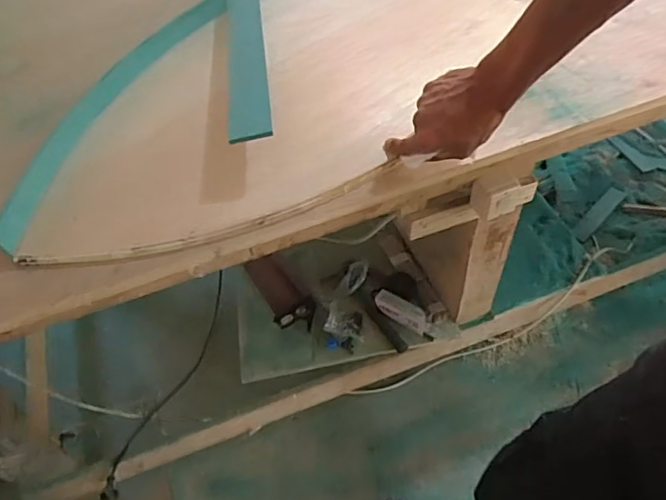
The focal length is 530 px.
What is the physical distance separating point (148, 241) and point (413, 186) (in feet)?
1.06

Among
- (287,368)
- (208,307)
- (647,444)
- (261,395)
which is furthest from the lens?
(208,307)

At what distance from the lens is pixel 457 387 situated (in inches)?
51.08

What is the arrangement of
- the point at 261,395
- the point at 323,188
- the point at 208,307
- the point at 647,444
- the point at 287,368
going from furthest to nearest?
the point at 208,307
the point at 261,395
the point at 287,368
the point at 323,188
the point at 647,444

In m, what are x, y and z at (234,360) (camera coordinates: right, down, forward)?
(-0.260, 0.292, 1.390)

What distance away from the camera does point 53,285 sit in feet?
1.93

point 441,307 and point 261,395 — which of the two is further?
point 261,395

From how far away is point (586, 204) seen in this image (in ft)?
5.16

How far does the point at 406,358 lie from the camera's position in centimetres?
118.0

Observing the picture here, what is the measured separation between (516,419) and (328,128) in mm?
893

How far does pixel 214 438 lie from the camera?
1140 mm

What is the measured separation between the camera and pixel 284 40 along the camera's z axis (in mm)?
813

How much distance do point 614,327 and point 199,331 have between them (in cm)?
110.9

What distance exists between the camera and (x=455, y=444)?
1.22 metres

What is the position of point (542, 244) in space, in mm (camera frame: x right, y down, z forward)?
(500, -12, 1263)

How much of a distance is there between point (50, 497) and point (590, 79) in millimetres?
1223

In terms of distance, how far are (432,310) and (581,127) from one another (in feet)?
1.99

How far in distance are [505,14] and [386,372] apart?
2.504 feet

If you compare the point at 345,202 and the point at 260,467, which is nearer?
the point at 345,202

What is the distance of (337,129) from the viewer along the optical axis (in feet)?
2.25

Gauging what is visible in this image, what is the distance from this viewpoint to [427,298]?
122.9 cm

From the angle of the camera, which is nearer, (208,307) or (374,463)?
(374,463)

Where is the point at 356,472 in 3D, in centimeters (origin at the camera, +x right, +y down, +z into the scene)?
(5.4, 50.5, 119.5)
